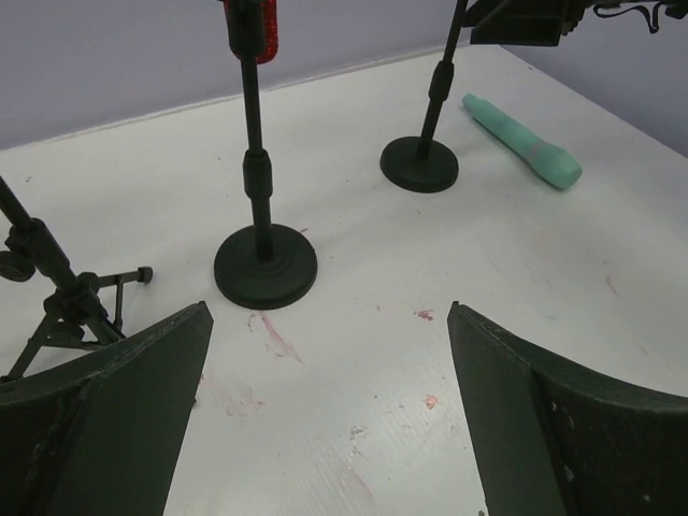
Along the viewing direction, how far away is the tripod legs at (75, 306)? Roughly 0.310 m.
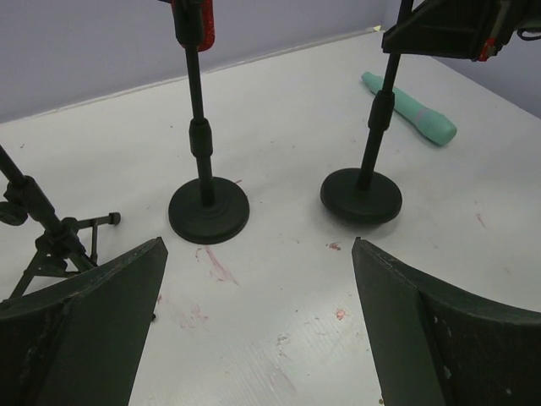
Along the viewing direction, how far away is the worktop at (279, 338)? Roughly 0.359 m.
